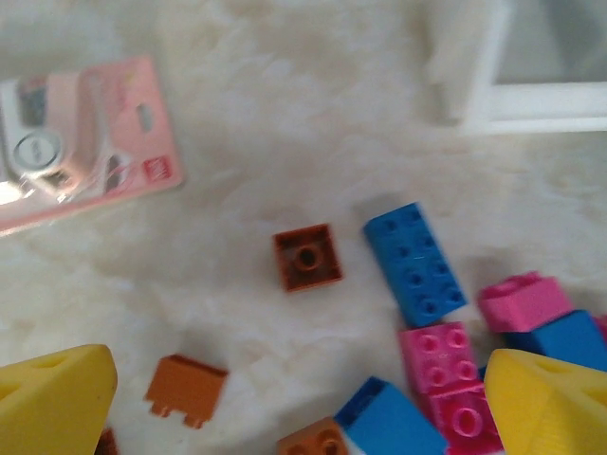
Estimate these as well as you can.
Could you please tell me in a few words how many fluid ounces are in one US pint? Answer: 16 US fluid ounces
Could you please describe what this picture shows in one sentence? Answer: Blue, pink and brown toy bricks are scattered on a pale mottled surface between two yellow gripper fingers, with a pink package at the upper left and part of a white object at the upper right.
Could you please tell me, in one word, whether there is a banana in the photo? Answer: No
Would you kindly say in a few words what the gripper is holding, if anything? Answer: It isn't holding anything.
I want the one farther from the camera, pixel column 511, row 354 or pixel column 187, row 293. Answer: pixel column 187, row 293
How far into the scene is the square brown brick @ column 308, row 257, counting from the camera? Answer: 20.1 centimetres
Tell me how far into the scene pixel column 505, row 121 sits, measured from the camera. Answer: 21.8 centimetres
